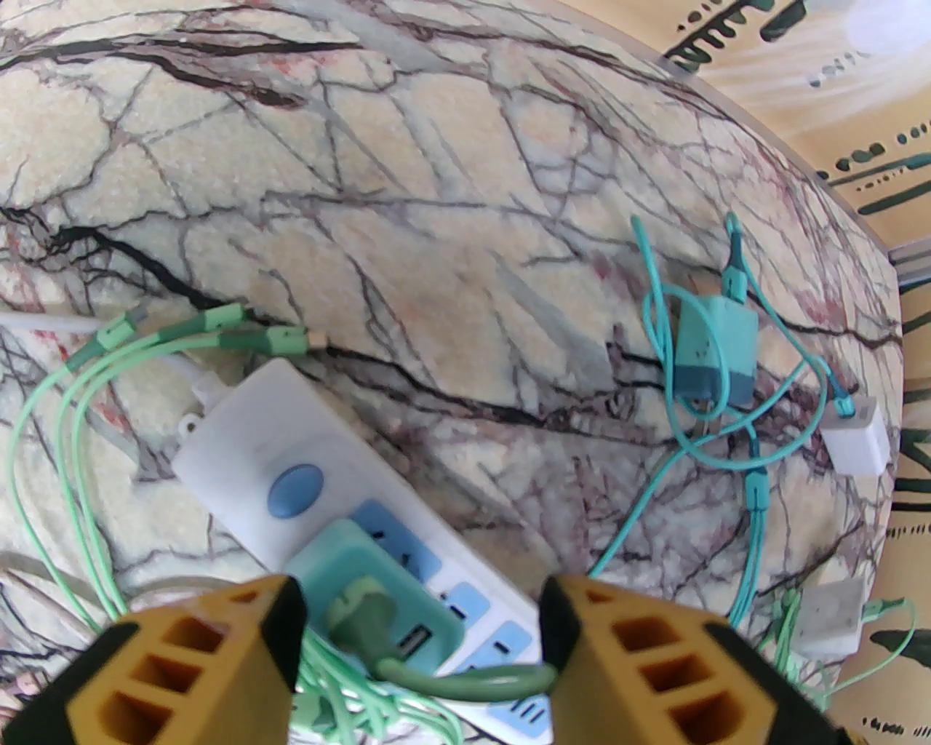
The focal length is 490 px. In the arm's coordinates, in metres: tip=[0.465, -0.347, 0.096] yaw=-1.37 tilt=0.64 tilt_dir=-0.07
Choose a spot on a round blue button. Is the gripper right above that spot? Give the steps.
Round blue button: pixel (295, 489)
Going straight down, the gripper lands at: (378, 552)
Offset right in the picture ≈ -0.021 m
Offset up in the picture ≈ 0.013 m
Picture right, in the arm's axes = (cos(yaw), sin(yaw)) = (cos(-1.37), sin(-1.37)) = (0.199, -0.980)
Picture up, in the arm's axes = (-sin(yaw), cos(yaw)) = (0.980, 0.199)
Move = offset right × picture right + offset up × picture up = -0.021 × (0.199, -0.980) + 0.013 × (0.980, 0.199) = (0.009, 0.023) m
Target = tip + move = (0.465, -0.347) + (0.009, 0.023) = (0.474, -0.324) m
Length of the move = √(0.009² + 0.023²) = 0.025 m
Lined up (within 0.02 m)? 0.025 ≥ 0.02, so no
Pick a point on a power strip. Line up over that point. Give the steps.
Power strip: pixel (270, 461)
Going straight down, the gripper lands at: (378, 552)
Offset right in the picture ≈ -0.028 m
Offset up in the picture ≈ 0.022 m
Picture right, in the arm's axes = (cos(yaw), sin(yaw)) = (cos(-1.37), sin(-1.37)) = (0.199, -0.980)
Picture up, in the arm's axes = (-sin(yaw), cos(yaw)) = (0.980, 0.199)
Move = offset right × picture right + offset up × picture up = -0.028 × (0.199, -0.980) + 0.022 × (0.980, 0.199) = (0.016, 0.032) m
Target = tip + move = (0.465, -0.347) + (0.016, 0.032) = (0.481, -0.315) m
Length of the move = √(0.016² + 0.032²) = 0.036 m
Lined up before the move (within 0.02 m)? 0.036 ≥ 0.02, so no
